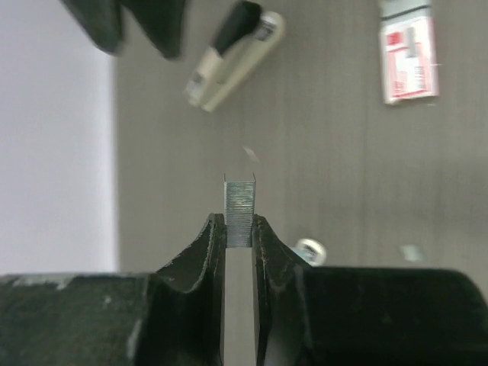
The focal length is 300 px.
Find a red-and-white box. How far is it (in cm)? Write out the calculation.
Location: (406, 41)
Edges: (406, 21), (411, 98)
Span in the image = √((411 − 406)² + (98 − 21)²) = 77 px
Actual span ≈ 6.7 cm
Depth = focal length × actual span ÷ span in the image = 300 × 6.7 ÷ 77 = 26.1 cm
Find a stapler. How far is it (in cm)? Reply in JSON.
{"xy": [252, 30], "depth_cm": 31.5}
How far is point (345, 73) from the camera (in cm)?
30.3
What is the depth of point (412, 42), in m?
0.257
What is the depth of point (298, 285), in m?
0.040
